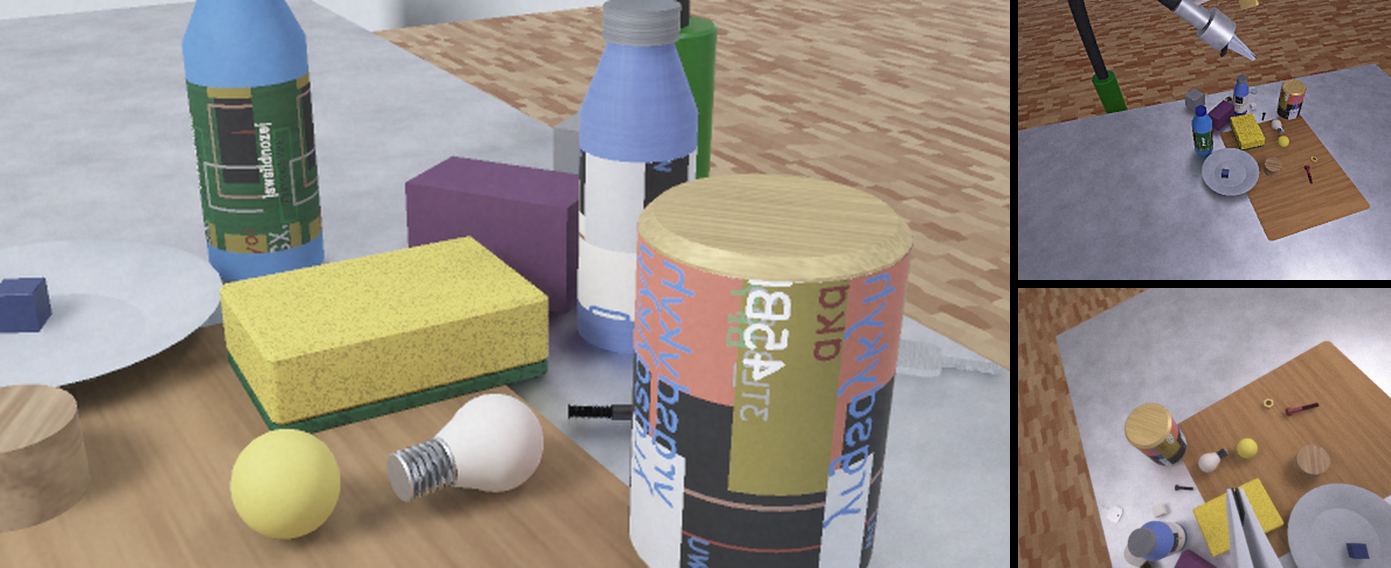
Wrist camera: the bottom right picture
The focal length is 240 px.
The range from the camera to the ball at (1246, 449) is 386 millimetres.
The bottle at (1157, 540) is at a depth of 269 millimetres.
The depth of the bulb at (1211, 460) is 390 millimetres.
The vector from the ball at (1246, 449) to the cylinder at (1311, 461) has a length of 97 millimetres.
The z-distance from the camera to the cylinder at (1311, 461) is 369 millimetres.
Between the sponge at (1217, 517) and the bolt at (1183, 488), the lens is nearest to the sponge.
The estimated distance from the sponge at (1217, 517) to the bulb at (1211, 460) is 90 millimetres.
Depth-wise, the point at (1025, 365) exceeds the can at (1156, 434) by 1453 millimetres.
